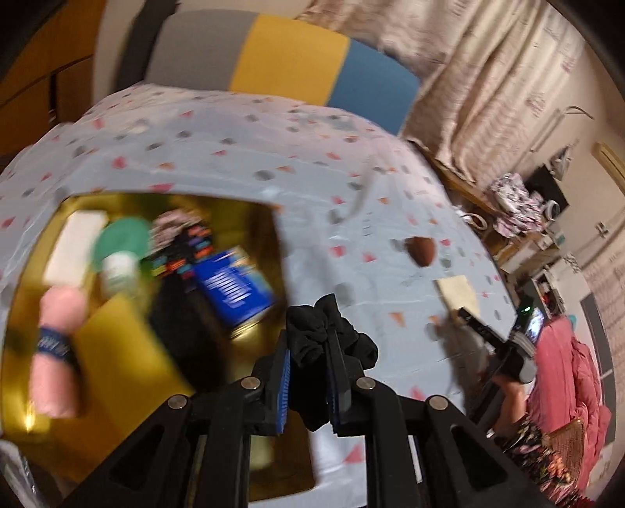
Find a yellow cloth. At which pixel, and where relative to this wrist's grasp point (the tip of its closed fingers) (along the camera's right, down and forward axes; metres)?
(124, 344), offset (-0.140, 0.020, 0.009)

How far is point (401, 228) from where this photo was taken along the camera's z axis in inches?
18.10

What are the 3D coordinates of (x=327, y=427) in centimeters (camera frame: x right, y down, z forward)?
(1.9, 14.8, 19.4)

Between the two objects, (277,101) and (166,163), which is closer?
(166,163)

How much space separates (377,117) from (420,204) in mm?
579

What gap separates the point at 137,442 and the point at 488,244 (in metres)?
2.426

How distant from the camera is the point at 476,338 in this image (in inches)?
14.34

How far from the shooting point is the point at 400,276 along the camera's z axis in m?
0.377

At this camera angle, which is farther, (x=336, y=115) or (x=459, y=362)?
(x=336, y=115)

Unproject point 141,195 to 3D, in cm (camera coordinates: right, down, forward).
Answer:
(-18.6, -8.7, 21.1)

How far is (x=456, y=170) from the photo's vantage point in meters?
1.034

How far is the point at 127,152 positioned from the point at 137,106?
0.259m

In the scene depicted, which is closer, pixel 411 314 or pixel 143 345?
pixel 143 345

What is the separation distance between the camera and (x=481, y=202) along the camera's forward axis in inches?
38.04

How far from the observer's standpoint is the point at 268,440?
173 millimetres

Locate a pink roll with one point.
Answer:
[58, 351]

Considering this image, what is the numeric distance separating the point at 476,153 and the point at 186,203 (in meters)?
1.528

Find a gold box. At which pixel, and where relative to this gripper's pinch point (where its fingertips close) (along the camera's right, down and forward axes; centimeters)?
[249, 219], offset (-6.8, -9.9, 14.5)

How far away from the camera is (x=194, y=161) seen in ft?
1.133

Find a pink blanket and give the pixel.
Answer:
[566,390]

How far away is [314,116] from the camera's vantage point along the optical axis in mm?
691

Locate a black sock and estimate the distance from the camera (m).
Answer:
(306,336), 0.110 m
